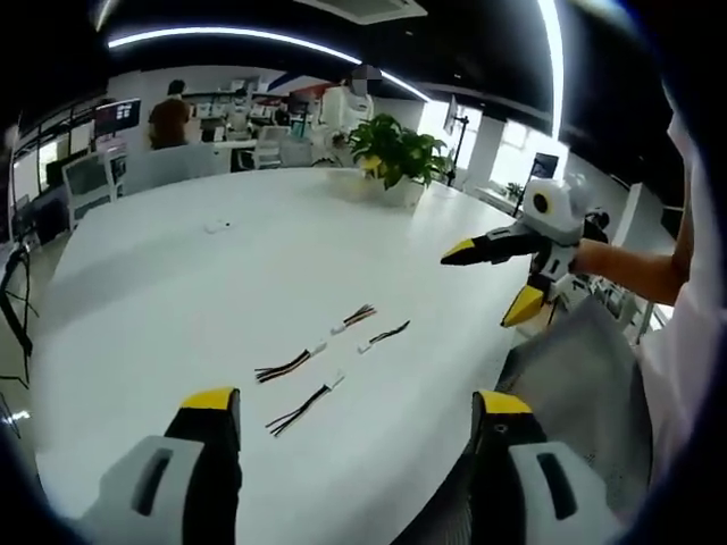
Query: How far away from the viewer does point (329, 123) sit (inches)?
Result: I'd say 50.7in.
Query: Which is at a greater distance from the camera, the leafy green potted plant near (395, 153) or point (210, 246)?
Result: Looks like the leafy green potted plant near (395, 153).
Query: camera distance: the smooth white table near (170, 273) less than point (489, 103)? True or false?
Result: true
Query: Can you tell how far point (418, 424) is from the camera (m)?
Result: Close to 0.211m.
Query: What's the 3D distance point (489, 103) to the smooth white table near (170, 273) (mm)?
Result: Close to 6065mm.
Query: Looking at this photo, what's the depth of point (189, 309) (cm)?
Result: Somewhere near 26.3cm.
